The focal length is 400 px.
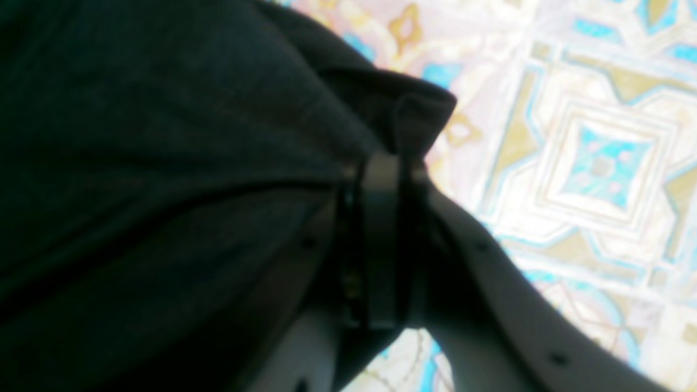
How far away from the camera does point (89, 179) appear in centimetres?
15.4

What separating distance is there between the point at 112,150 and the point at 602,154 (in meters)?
0.184

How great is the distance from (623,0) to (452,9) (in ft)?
0.223

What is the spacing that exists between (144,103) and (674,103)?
0.664ft

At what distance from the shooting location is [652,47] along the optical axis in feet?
0.482

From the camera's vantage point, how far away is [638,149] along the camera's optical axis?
14.8cm

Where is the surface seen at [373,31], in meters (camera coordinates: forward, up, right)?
(0.153, 0.062, 0.010)

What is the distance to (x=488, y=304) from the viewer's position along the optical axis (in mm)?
64

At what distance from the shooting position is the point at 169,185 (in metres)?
0.152

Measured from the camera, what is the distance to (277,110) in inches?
5.88

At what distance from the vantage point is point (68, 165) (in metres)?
0.154

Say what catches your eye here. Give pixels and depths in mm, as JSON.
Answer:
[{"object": "patterned table", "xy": [617, 166], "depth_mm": 148}, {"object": "t-shirt", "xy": [107, 166], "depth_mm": 154}]

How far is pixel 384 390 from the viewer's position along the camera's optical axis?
0.503 feet

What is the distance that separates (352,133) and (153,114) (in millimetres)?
72

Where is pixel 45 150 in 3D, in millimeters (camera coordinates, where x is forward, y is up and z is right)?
(154, 16, -107)
